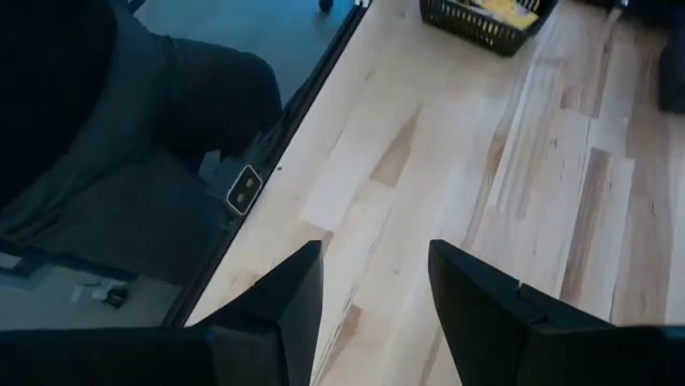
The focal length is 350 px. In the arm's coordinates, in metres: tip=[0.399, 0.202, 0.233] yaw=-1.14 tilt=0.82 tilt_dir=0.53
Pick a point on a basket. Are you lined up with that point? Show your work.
Basket: pixel (460, 25)
Spot straight below the gripper: (387, 326)
Gap right in the image ≈ 0.107 m
Gap up in the image ≈ 0.348 m
Image right, in the arm's axes = (cos(yaw), sin(yaw)) = (cos(-1.14), sin(-1.14)) = (0.418, -0.909)
Image up, in the arm's axes = (-sin(yaw), cos(yaw)) = (0.909, 0.418)
Move = gap right × image right + gap up × image up = 0.107 × (0.418, -0.909) + 0.348 × (0.909, 0.418) = (0.361, 0.048) m
Goal = tip + move = (0.399, 0.202) + (0.361, 0.048) = (0.760, 0.250) m
Distance to move = √(0.361² + 0.048²) = 0.364 m
Lined up (within 0.02 m)? 0.364 ≥ 0.02, so no
